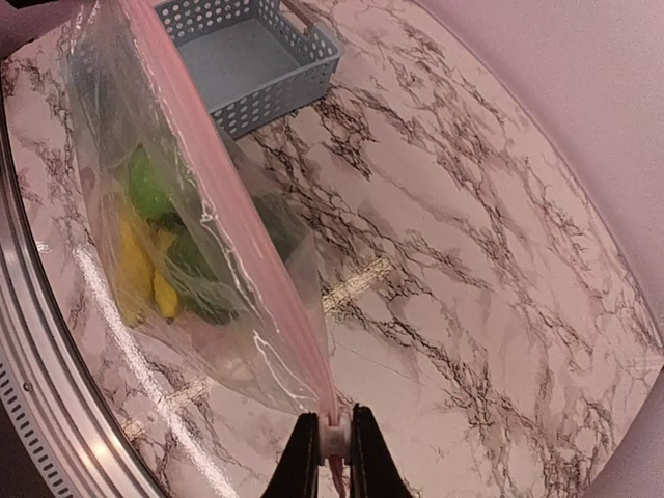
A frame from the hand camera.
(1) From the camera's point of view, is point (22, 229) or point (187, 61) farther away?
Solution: point (187, 61)
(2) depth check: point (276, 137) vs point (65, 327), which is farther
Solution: point (276, 137)
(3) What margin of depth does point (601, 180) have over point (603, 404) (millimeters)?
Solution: 75 millimetres
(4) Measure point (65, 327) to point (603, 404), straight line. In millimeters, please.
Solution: 711 millimetres
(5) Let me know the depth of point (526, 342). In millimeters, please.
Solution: 387 millimetres
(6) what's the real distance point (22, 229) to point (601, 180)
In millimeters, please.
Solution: 835 millimetres
